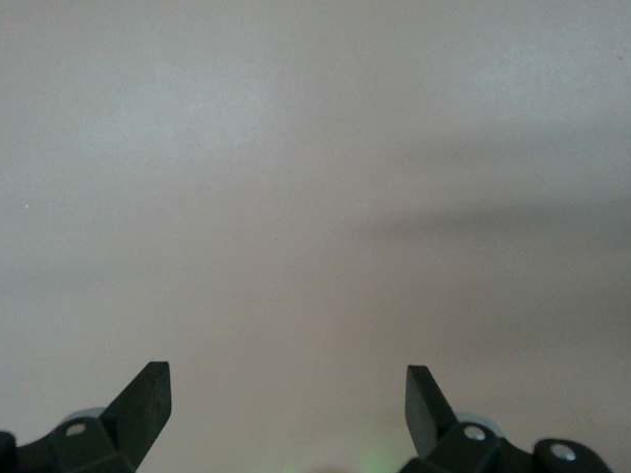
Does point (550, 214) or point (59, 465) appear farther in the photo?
point (550, 214)

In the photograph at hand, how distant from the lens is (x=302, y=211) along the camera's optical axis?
1.863ft

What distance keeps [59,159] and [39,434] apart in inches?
18.71

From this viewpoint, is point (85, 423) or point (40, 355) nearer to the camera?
point (85, 423)

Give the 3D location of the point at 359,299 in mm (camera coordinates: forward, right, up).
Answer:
(601, 65, -94)

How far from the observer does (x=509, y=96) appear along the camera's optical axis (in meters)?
0.523

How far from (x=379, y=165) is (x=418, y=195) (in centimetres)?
6.9

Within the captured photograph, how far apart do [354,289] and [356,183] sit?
0.157m

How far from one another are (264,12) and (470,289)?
1.554 feet

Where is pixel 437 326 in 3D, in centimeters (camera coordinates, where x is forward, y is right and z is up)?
(61.0, 18.6, -13.7)

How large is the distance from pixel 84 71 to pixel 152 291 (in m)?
0.317

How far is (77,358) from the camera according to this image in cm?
63.8

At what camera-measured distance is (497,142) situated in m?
0.537

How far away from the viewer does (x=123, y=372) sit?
64.3cm

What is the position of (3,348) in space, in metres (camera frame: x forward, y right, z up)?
(0.636, -0.499, -0.179)

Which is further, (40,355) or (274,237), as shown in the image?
(40,355)

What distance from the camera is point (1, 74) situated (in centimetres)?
52.7

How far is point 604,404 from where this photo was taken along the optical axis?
63.6cm

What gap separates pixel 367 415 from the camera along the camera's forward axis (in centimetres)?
65.4

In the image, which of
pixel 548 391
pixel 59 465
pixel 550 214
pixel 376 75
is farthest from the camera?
pixel 548 391

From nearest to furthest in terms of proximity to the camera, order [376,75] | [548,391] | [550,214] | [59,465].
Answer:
[59,465] < [376,75] < [550,214] < [548,391]

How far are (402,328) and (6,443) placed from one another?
0.563 m

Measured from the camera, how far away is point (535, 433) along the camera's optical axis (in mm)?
652
